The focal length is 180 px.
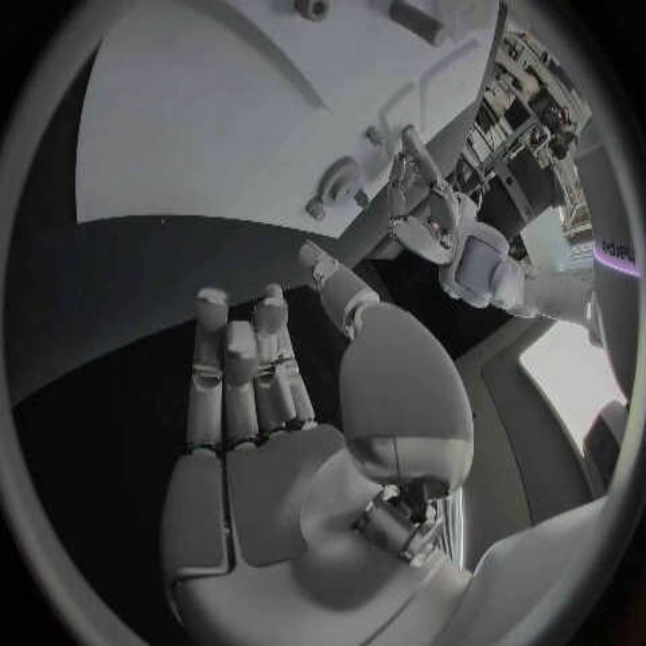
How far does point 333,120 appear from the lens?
0.12m

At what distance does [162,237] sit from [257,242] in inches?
4.71

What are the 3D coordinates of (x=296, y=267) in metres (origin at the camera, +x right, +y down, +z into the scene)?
(-0.043, -0.092, 0.370)

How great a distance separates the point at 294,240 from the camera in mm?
275

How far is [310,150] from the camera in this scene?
14.1cm

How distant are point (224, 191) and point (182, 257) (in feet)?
0.23

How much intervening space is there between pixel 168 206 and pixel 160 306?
11.6cm

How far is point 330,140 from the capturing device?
143mm

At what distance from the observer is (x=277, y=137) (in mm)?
112

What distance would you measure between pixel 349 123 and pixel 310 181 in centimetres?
6.6

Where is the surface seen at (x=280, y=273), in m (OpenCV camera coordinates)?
(-0.071, -0.075, 0.341)

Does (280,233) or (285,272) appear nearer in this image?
(280,233)

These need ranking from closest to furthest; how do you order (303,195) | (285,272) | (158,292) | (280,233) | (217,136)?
(217,136)
(158,292)
(303,195)
(280,233)
(285,272)

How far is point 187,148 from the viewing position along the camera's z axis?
7.4 centimetres

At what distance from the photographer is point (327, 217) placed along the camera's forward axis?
27.6 cm

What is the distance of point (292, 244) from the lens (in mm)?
281

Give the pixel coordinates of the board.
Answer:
[202, 120]

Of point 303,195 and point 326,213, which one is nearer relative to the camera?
point 303,195
